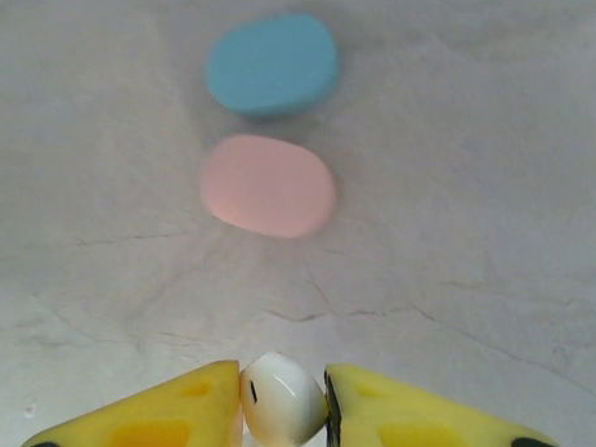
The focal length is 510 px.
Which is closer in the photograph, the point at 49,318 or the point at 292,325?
the point at 292,325

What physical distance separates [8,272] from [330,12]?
21.9 cm

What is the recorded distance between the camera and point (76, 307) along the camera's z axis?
0.260m

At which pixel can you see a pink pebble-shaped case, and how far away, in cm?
(268, 186), 21.5 cm

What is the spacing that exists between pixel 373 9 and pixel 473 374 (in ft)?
0.548

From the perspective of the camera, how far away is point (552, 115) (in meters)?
0.213

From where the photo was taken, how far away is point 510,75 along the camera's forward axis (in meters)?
0.218

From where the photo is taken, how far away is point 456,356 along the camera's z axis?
217mm

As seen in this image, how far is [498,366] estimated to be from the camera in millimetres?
213

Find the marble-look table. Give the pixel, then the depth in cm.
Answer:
[512, 210], 21.5 cm

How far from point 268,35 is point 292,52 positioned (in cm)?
1.4

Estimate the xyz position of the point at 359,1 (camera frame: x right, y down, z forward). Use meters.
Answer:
(0.029, -0.105, 0.235)

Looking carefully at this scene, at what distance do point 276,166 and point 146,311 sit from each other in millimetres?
102

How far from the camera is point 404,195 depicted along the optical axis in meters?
0.225

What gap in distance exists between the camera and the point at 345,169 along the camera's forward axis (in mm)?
232

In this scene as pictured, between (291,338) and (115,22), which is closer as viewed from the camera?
(291,338)

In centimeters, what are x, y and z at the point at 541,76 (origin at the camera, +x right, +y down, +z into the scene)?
(10.3, -6.2, 21.5)

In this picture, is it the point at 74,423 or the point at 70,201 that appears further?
the point at 70,201

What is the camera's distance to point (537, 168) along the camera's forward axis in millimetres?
213

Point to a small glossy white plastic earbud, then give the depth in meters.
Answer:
(282,398), 0.082 meters
